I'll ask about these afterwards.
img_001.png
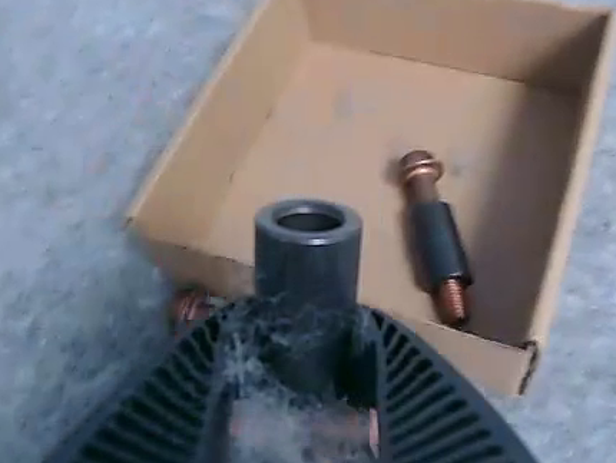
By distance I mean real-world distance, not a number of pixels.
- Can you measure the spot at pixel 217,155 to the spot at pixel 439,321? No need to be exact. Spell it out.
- Twelve centimetres.
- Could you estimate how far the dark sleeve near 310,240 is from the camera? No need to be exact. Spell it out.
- Ten centimetres.
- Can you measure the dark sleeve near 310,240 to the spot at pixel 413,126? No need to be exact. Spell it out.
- Twenty-one centimetres.
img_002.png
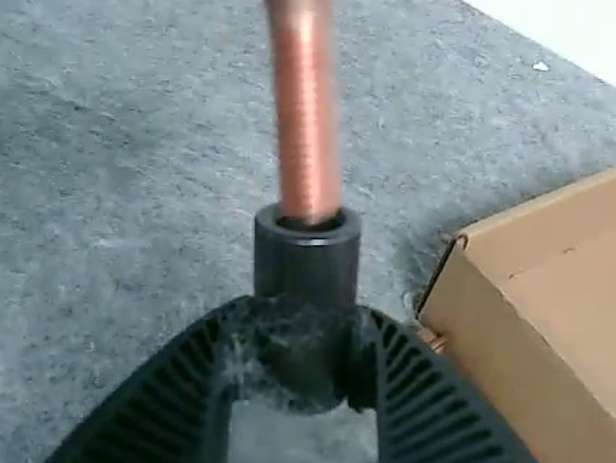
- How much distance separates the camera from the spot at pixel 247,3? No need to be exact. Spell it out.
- Forty-one centimetres.
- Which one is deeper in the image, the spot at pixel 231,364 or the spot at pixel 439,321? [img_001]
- The spot at pixel 439,321.
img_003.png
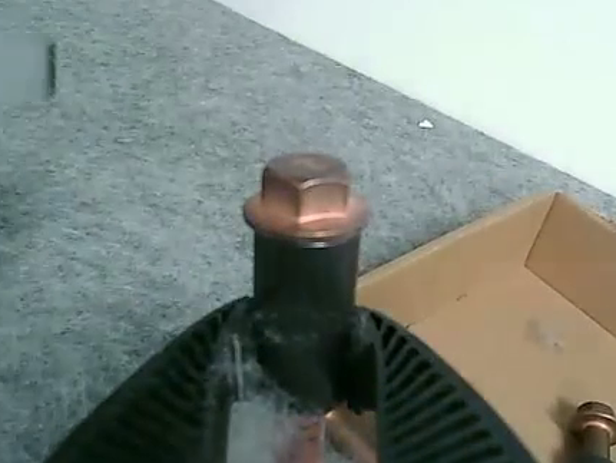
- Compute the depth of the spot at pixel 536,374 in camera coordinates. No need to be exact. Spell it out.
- Twenty-nine centimetres.
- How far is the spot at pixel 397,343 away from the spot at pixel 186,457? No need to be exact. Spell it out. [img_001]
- Four centimetres.
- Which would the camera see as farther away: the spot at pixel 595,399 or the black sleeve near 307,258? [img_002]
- The spot at pixel 595,399.
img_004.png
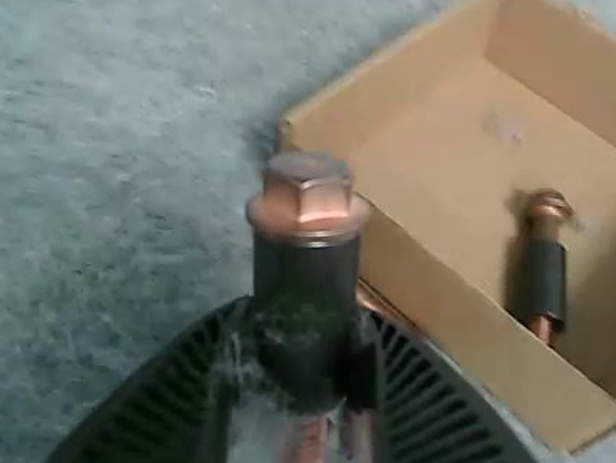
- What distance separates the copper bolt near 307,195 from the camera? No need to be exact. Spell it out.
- Ten centimetres.
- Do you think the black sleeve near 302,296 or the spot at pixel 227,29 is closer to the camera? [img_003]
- The black sleeve near 302,296.
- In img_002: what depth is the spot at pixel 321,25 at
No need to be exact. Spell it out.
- Ten centimetres.
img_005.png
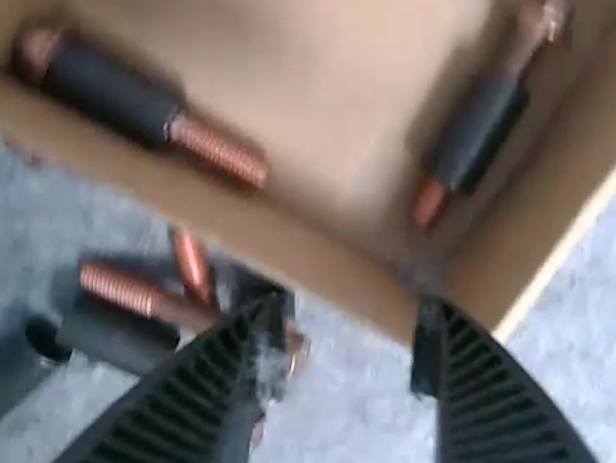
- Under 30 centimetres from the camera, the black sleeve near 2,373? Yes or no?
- Yes.
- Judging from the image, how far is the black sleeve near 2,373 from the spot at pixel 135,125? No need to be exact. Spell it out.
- Nine centimetres.
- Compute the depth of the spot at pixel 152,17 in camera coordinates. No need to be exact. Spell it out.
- Eighteen centimetres.
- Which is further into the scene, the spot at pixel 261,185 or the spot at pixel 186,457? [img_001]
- The spot at pixel 261,185.
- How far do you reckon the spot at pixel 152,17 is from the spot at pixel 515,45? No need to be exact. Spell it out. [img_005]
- Ten centimetres.
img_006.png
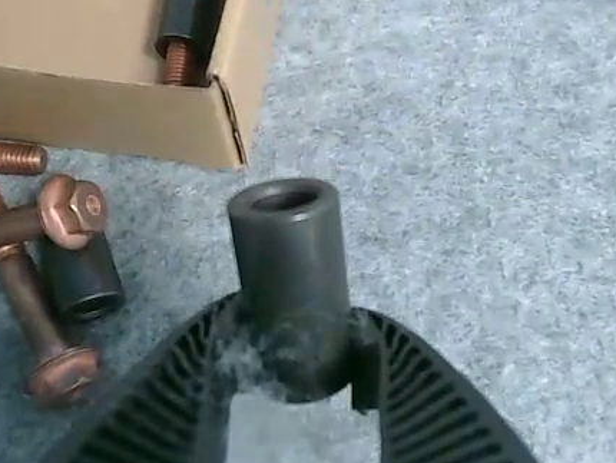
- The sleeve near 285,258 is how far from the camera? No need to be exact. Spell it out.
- Ten centimetres.
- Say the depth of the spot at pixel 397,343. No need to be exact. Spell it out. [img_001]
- Eleven centimetres.
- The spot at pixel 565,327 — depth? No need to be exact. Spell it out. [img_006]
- Nineteen centimetres.
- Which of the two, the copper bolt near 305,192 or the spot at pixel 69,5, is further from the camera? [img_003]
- The spot at pixel 69,5.
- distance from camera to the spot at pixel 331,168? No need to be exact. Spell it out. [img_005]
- Twenty centimetres.
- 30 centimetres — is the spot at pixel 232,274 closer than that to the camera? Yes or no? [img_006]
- Yes.
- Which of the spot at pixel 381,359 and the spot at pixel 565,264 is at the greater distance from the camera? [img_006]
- The spot at pixel 565,264.
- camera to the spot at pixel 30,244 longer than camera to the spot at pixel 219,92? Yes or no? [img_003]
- No.
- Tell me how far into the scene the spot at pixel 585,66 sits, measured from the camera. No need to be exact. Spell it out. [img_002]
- Forty-four centimetres.
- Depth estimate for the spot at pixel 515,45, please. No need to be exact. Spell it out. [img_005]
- Eighteen centimetres.
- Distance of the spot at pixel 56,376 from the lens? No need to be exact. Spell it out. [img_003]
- Twenty-four centimetres.
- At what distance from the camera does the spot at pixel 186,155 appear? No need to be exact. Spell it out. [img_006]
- Twenty centimetres.
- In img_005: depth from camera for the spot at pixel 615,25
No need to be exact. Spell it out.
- Eighteen centimetres.
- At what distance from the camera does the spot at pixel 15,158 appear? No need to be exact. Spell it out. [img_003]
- Thirty-three centimetres.
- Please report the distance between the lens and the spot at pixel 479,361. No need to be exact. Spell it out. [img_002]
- Twenty-four centimetres.
